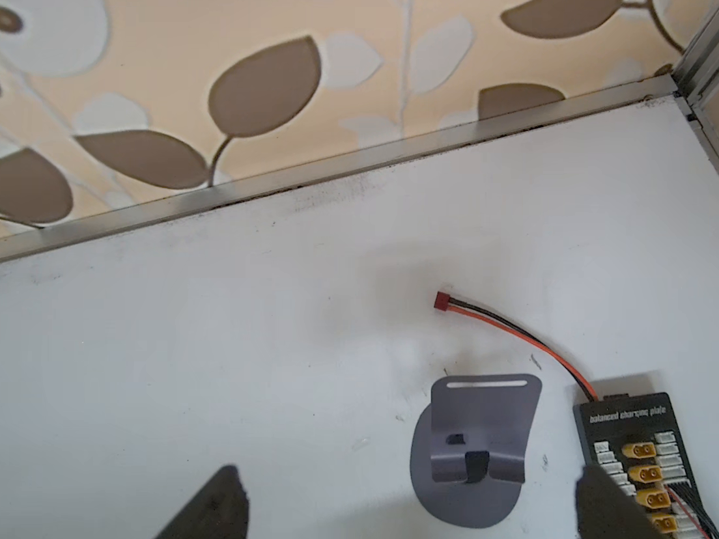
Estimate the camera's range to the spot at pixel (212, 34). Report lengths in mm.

303

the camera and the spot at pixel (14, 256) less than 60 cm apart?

Yes

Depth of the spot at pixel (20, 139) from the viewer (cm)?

35.7

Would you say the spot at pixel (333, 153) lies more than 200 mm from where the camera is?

Yes

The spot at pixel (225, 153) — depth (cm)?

41.3

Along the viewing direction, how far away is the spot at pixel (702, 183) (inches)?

14.4

